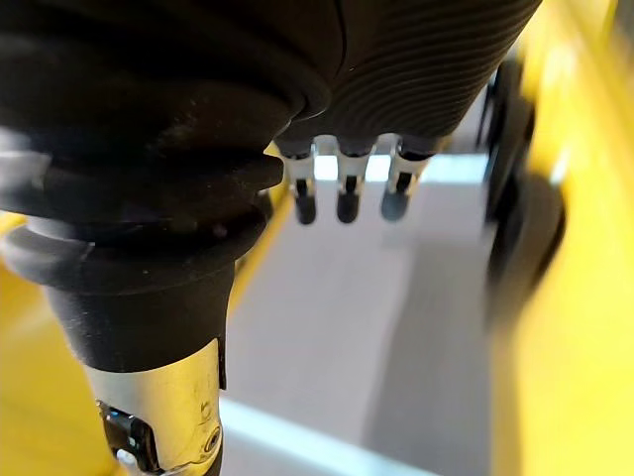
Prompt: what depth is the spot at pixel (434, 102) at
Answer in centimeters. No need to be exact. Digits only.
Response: 8

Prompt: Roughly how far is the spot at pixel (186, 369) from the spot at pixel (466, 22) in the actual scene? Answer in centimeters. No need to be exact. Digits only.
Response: 10

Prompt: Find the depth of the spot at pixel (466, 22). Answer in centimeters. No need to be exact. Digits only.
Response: 6

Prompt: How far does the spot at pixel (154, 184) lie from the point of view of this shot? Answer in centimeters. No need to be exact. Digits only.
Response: 5

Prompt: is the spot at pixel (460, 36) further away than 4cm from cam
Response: yes

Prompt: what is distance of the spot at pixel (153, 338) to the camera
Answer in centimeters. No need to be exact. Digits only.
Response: 6

